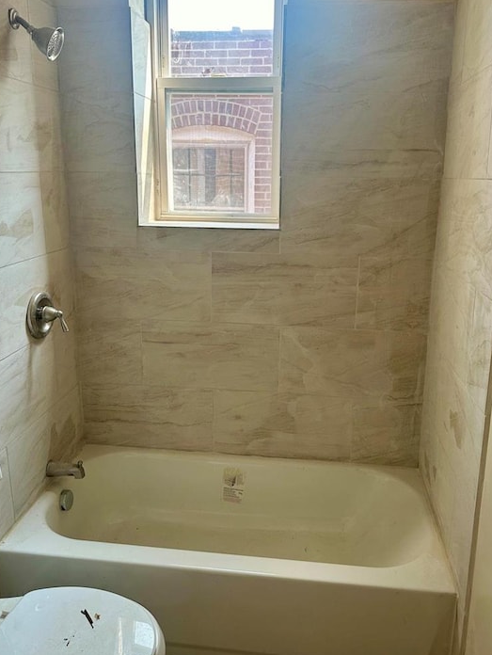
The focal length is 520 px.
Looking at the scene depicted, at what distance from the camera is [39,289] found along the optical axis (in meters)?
1.84

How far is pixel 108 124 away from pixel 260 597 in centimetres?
169

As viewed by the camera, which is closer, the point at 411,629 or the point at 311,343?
the point at 411,629

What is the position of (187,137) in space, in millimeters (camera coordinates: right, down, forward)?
(-244, -795, 2155)

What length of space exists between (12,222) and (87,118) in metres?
0.55

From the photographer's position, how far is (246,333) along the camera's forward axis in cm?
209

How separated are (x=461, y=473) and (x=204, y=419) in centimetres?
106

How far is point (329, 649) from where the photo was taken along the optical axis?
164cm

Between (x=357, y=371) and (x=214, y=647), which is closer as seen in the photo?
(x=214, y=647)

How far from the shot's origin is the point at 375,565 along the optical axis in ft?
6.32

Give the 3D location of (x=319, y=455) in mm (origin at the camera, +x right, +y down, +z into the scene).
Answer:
(306, 528, 2194)

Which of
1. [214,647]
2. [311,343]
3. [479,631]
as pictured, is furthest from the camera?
[311,343]

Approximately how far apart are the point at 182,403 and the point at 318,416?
571 millimetres

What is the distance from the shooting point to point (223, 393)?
7.16 ft

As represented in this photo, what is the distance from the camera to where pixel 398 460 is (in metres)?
2.15

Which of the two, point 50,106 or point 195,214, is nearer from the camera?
point 50,106

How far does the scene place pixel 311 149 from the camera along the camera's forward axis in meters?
1.85

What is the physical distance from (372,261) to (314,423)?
0.70 meters

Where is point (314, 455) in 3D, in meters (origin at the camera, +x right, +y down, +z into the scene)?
(0.29, 0.53, 2.20)

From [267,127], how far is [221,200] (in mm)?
354

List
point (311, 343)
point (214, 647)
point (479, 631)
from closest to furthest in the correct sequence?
point (479, 631)
point (214, 647)
point (311, 343)

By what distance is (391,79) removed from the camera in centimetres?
176

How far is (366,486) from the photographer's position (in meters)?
2.13
